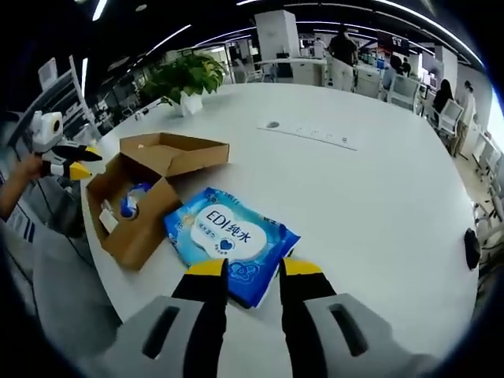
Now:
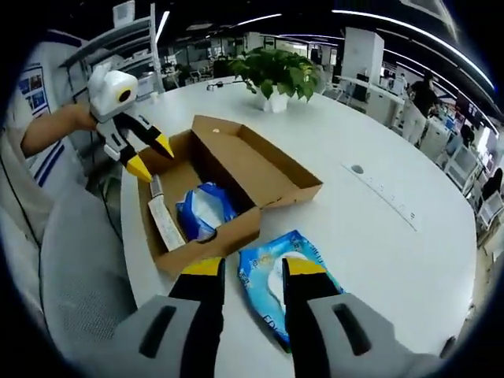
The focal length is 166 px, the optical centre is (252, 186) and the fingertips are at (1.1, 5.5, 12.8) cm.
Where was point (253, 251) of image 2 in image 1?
[174, 215]
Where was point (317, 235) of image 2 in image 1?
[238, 187]
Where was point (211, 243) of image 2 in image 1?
[140, 218]
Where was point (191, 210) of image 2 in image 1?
[127, 206]
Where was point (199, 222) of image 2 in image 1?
[132, 210]
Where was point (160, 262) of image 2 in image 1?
[106, 245]
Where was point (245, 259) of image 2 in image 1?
[170, 224]
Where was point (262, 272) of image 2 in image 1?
[187, 231]
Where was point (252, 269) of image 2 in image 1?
[179, 232]
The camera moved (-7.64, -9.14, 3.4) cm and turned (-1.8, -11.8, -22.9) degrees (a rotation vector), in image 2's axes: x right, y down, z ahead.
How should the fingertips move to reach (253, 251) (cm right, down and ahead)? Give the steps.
In image 1: (174, 215)
Lens distortion: small
Corrected for the turn = (174, 215) rotated by (1.8, 11.8, 22.9) degrees = (208, 184)
Shift in y = 184 - 251 = -67 px
Pixels from centre = 184 - 186 = -2 px
Depth = (focal length · move down - pixels from centre · move ahead) / shift = (166 · (-9.14) - (-2) · 3.4) / (-67) = (-1517.24 - (-6.8)) / (-67) = -1510.44 / (-67) = 22.5 cm
Right of the camera ≈ 0.0 cm
Down from the camera ≈ 9.4 cm
From the fingertips = (right, down, depth) - fingertips = (0.0, 9.4, 22.5) - (1.1, 5.5, 12.8) = (-1.1, 3.9, 9.7) cm
Would the fingertips close on that exact spot? no
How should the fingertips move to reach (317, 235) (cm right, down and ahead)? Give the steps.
In image 1: (238, 187)
Lens distortion: too large to triangulate
Estimated depth ≈ 27.6 cm
Right of the camera ≈ 11.8 cm
Down from the camera ≈ 8.9 cm
From the fingertips = (right, down, depth) - fingertips = (11.8, 8.9, 27.6) - (1.1, 5.5, 12.8) = (10.7, 3.4, 14.8) cm
Would the fingertips close on that exact spot? no
